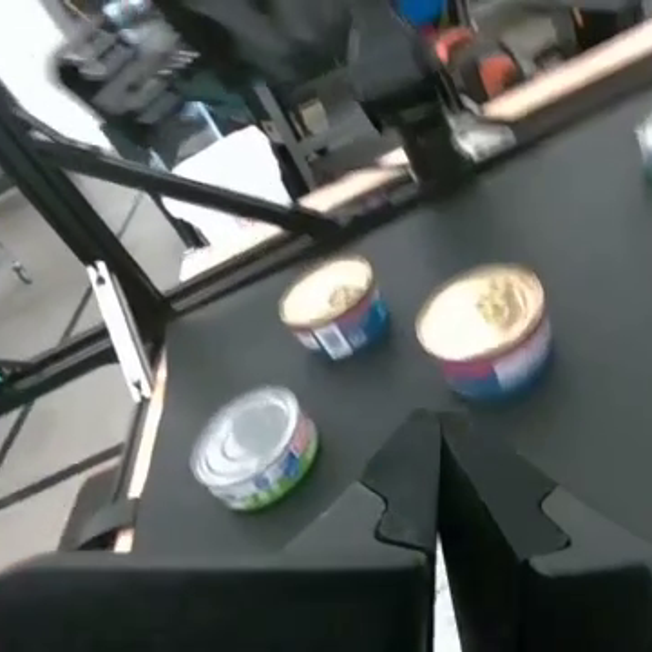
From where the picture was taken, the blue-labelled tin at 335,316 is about 460 mm away.
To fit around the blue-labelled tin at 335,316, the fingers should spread 79 mm.
